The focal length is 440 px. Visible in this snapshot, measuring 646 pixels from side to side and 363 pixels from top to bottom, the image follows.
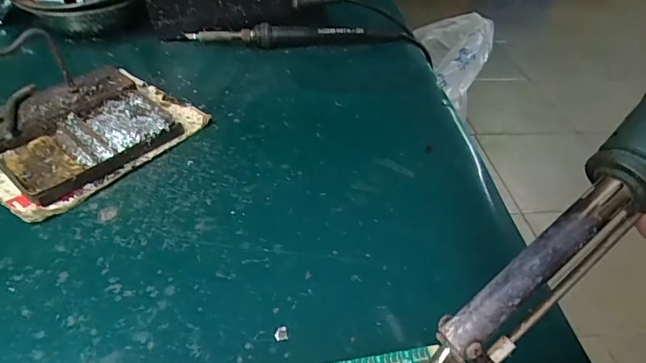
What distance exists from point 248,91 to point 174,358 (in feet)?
0.813

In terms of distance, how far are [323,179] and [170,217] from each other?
10.6 cm

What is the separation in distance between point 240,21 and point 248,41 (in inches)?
1.00

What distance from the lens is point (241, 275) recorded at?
25.2 cm

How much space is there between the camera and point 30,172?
11.50 inches

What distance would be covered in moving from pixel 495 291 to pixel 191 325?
6.07 inches

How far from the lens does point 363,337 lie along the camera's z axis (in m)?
0.226

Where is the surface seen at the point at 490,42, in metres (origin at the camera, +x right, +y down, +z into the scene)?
(0.343, -0.284, 0.889)

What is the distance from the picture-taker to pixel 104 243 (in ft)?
0.869

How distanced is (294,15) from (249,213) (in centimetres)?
26.9

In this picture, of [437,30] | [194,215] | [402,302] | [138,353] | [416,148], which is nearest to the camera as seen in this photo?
[138,353]

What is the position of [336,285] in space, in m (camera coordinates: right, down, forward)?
(0.008, 0.060, 0.249)

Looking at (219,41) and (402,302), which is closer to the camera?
(402,302)

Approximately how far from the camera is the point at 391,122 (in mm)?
372

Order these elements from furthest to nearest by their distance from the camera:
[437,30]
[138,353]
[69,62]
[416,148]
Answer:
[437,30] → [69,62] → [416,148] → [138,353]

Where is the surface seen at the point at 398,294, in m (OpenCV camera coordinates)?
(0.043, 0.064, 0.246)

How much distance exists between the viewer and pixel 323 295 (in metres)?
0.244

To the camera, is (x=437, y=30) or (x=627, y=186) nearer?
(x=627, y=186)

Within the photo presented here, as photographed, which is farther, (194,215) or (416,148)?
(416,148)

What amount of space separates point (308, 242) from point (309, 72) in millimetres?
213

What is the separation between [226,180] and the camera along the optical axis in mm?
310

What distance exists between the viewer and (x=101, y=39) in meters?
0.457

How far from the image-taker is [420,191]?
30.8 centimetres
